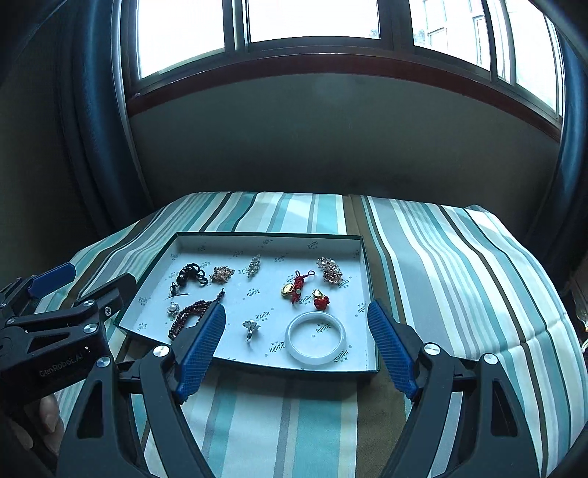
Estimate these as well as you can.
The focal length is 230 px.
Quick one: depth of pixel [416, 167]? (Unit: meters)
0.684 m, roughly.
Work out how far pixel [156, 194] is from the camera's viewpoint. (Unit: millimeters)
Maybe 894 mm.
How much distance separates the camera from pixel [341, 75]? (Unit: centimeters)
That's 53.7 cm.
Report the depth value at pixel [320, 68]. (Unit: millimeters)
529 mm or so.
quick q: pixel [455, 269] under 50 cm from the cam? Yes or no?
Yes
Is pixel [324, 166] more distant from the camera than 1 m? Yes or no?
No
